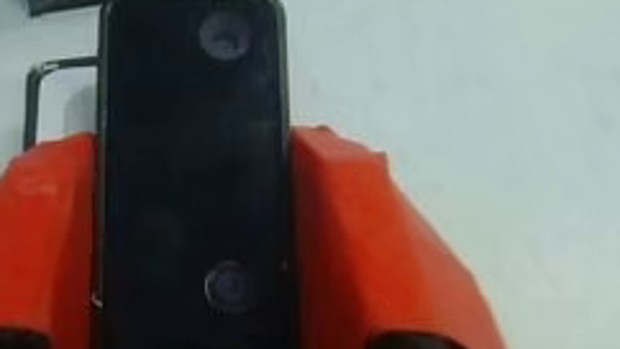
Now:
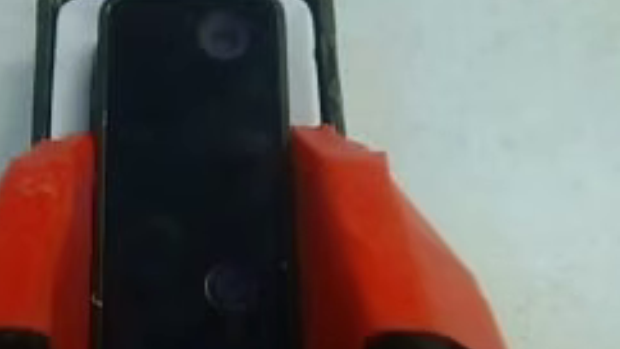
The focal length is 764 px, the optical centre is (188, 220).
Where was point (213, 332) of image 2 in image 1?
moved
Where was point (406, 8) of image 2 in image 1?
[311, 71]
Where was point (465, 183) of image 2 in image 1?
hidden
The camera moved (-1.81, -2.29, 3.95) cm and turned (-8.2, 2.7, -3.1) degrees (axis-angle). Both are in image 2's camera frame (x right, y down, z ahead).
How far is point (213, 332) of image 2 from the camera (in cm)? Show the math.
Same point in image 1: it moved, so can't triangulate
Depth by eye ≈ 10.5 cm
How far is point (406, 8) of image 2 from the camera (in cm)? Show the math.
Same point in image 1: (311, 71)
Lens distortion: small
Without the rotation = (311, 71) rotated by (8.2, -2.7, 3.1) degrees = (289, -39)
Parallax in x = 289 - 406 = -117 px
Pixels from centre = 289 - 188 = 101 px
Depth = (focal length × move right - pixels from centre × move ahead) / parallax = (764 × (-1.81) - 101 × 3.95) / (-117) = (-1382.84 - 398.95) / (-117) = -1781.79 / (-117) = 15.2 cm
